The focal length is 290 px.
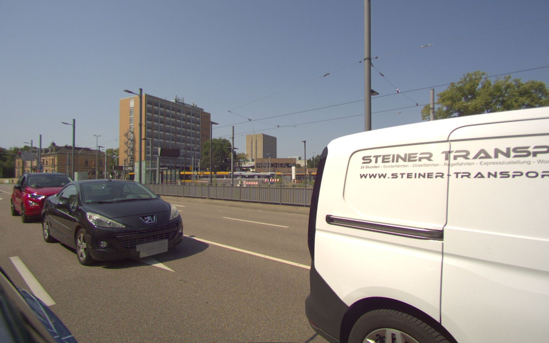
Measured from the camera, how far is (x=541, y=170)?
1.32 meters

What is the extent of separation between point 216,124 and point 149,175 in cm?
3188

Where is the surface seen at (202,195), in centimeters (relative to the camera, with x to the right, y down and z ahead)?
(-417, 153, 1759)

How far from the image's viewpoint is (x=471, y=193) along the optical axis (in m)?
1.45

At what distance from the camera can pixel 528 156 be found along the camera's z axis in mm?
1370

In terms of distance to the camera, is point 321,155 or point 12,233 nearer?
point 321,155

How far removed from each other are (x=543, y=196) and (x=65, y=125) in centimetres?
4561

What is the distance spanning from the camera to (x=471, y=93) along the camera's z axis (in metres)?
1.56

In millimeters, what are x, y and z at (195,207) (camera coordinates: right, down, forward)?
(-3898, 1884, 14887)

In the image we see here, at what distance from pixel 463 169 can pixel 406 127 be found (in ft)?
1.45

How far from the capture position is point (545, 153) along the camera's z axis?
1334mm

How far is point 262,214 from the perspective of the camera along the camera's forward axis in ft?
39.7

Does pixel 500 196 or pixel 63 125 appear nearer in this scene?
pixel 500 196

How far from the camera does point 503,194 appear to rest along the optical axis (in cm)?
140

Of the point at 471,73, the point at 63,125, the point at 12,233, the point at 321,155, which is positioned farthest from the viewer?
the point at 63,125

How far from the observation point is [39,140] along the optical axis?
50.6 metres

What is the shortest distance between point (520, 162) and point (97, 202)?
22.7 ft

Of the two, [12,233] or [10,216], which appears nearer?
[12,233]

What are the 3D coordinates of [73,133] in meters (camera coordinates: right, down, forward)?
(-25.91, -4.79, 37.55)

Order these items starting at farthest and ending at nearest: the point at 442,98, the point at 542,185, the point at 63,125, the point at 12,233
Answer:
the point at 63,125 → the point at 12,233 → the point at 442,98 → the point at 542,185

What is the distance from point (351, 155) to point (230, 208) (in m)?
13.3

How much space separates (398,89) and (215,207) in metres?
14.4

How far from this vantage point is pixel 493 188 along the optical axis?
1432 millimetres
